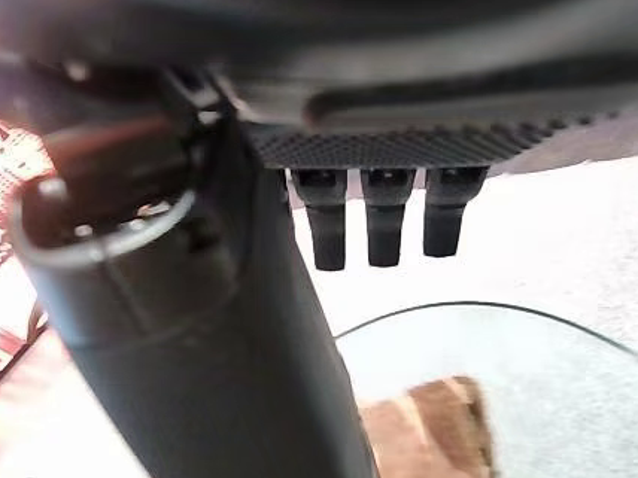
> Give the depth of the surface at (236, 286) relative to the camera. Round it.
By my estimate, the surface at (236, 286) is 6 cm from the camera.
> Based on this photo, what's the distance between the surface at (391, 81) and the surface at (342, 128)? Round it.
Measured in 3D, the distance from the surface at (391, 81) to the surface at (342, 128) is 1 cm.
> checking depth order, the surface at (552, 261) or the surface at (391, 81) nearer the camera?
Between the surface at (552, 261) and the surface at (391, 81), the one closer to the camera is the surface at (391, 81).
> What depth does the camera see the surface at (307, 431) at? Round it.
Relative to the camera, the surface at (307, 431) sits at a depth of 7 cm.
> Let me know whether the surface at (528, 102) is farther from the camera than 10 cm. Answer yes or no.
No
> how far away is the surface at (236, 286) from the surface at (552, 261)
Round it.
Taking depth into account, the surface at (552, 261) and the surface at (236, 286) are 77 cm apart.
> Can you tell how far the surface at (261, 396) is from the camera? Round it.
In camera coordinates, the surface at (261, 396) has a depth of 7 cm.
